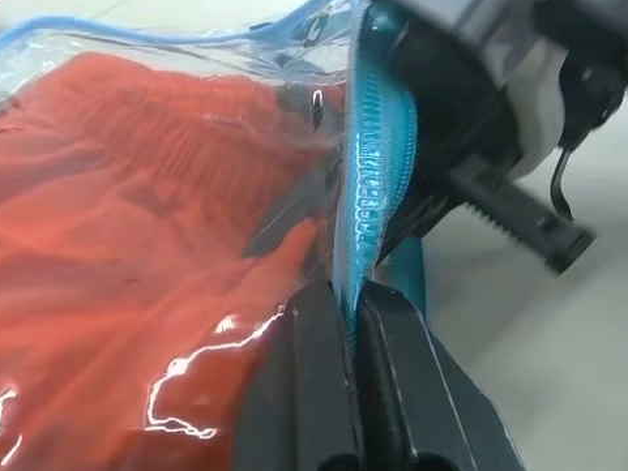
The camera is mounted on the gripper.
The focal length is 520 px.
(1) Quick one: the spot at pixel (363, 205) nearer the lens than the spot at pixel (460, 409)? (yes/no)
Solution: No
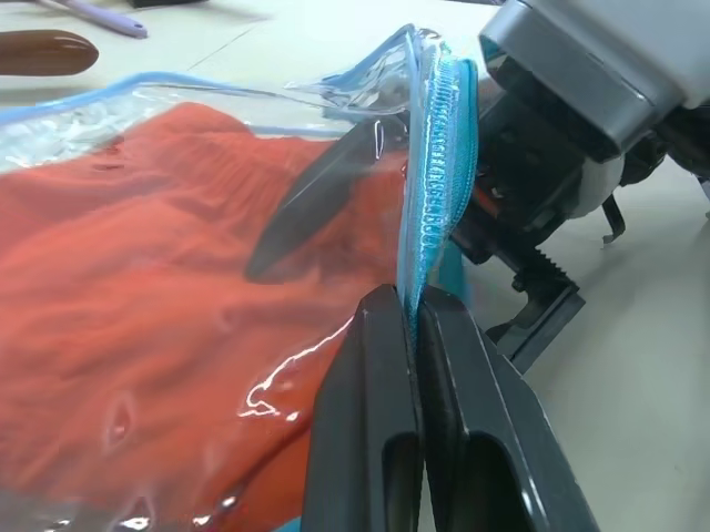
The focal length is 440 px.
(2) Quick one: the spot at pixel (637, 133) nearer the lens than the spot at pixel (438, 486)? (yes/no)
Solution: No
